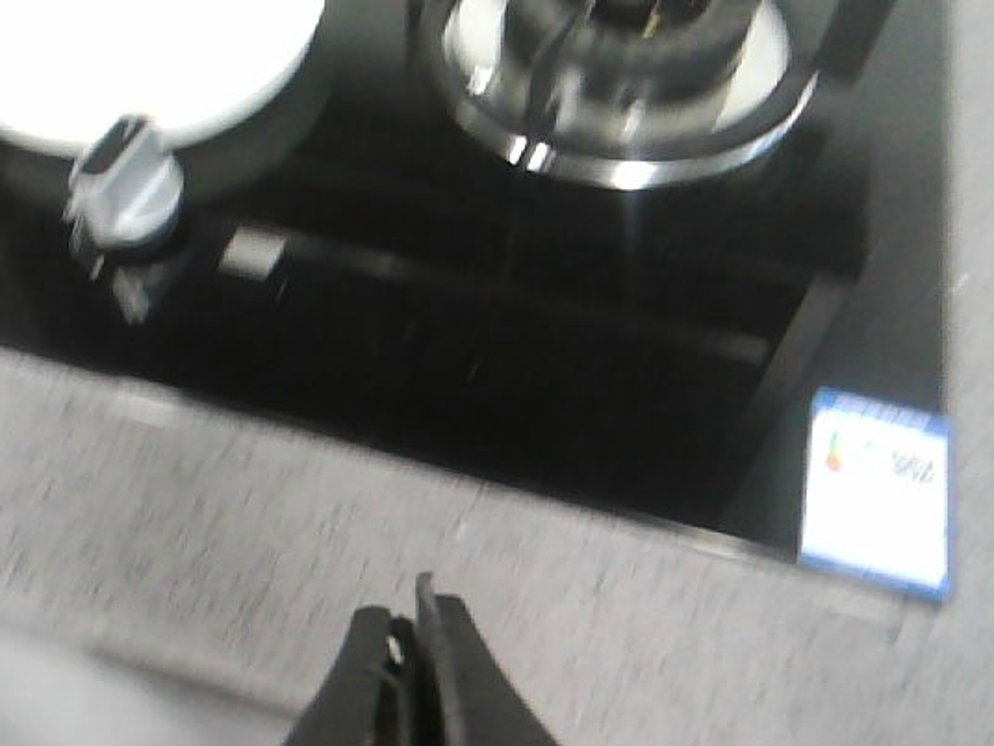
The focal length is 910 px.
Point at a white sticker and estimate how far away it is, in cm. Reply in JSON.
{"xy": [874, 490], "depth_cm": 30.5}
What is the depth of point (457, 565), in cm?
29.9
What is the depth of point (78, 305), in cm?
35.3
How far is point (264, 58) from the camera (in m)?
0.412
